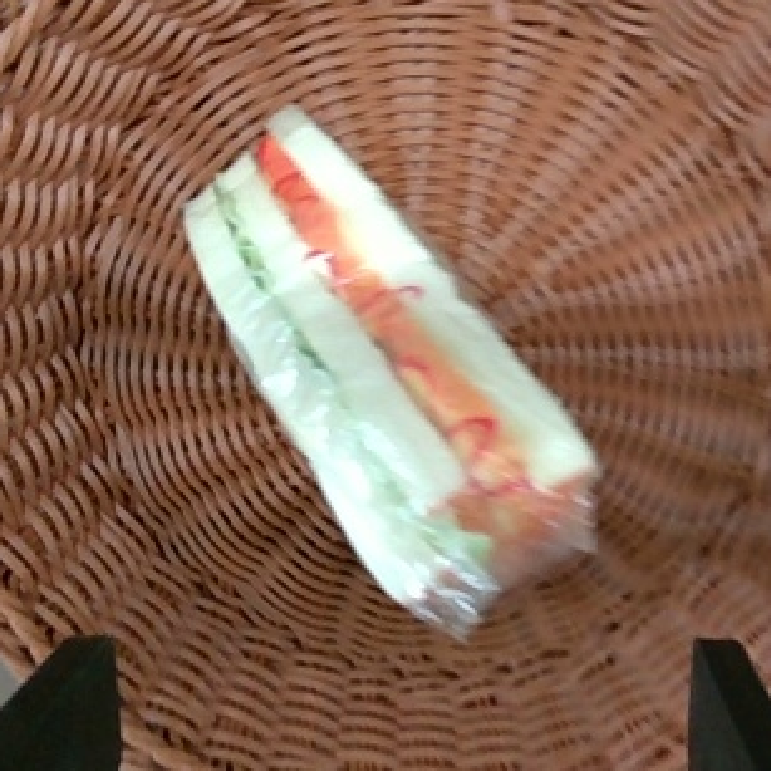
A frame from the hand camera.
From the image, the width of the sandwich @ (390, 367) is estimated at 1.9 inches.
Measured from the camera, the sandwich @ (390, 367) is 8.4 inches away.
